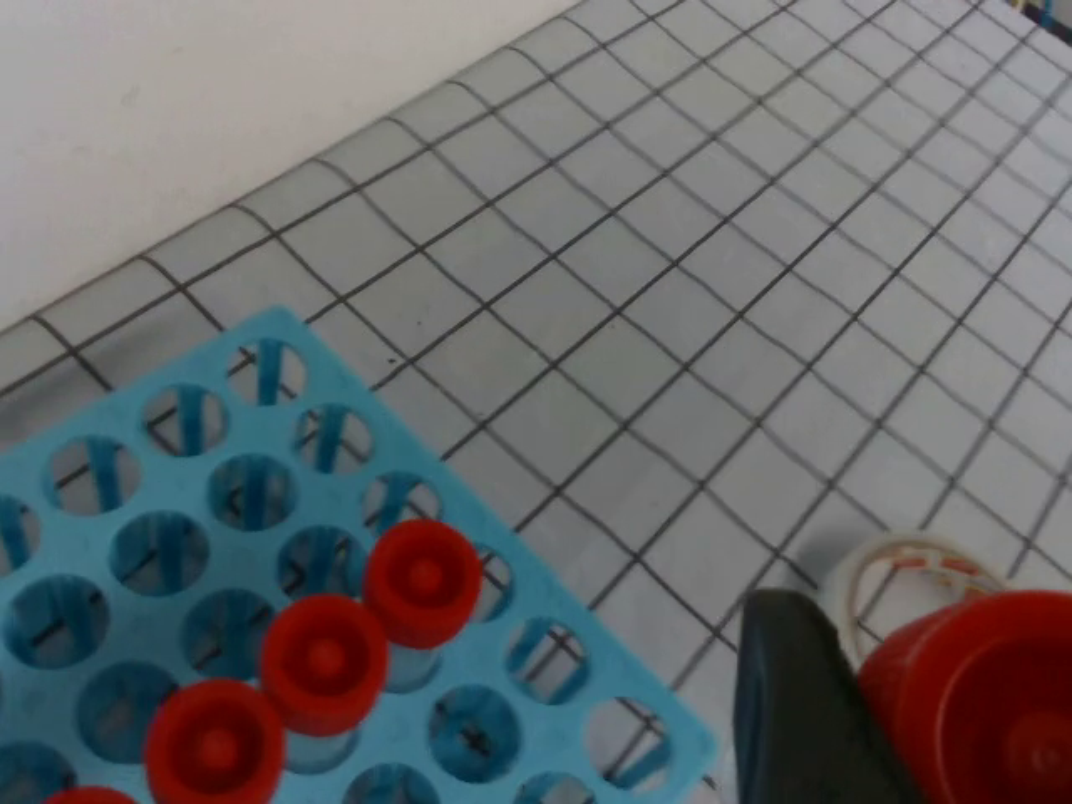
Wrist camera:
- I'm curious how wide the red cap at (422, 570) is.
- About 2.8 centimetres.
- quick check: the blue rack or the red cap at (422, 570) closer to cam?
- The red cap.
